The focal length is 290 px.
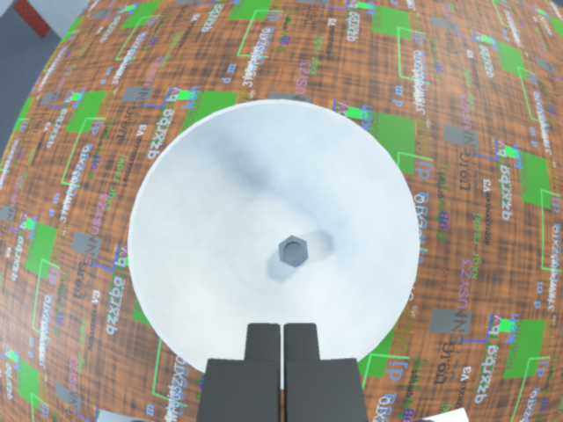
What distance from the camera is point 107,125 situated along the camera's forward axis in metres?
0.251

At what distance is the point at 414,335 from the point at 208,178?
192 mm

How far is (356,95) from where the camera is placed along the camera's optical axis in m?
0.235

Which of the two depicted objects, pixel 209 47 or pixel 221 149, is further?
pixel 209 47

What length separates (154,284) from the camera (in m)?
0.175

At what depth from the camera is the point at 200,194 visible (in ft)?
0.684

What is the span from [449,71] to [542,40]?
227 mm

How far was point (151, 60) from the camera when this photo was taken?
267mm

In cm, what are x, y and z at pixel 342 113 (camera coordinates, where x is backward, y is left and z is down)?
(-23.1, -5.1, -8.1)

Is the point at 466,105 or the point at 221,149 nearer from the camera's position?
the point at 221,149

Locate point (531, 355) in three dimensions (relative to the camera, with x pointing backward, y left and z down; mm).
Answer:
(-167, -220, 127)

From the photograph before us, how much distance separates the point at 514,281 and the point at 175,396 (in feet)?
0.958

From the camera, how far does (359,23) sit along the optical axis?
0.843 ft

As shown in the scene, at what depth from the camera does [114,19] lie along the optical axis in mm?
299

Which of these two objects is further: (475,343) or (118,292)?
(118,292)

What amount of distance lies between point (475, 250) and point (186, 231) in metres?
0.224

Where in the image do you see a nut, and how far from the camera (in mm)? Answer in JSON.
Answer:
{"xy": [293, 241], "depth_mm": 195}

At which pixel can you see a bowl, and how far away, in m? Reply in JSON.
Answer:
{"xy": [253, 204], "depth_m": 0.214}

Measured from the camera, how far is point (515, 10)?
0.260 m
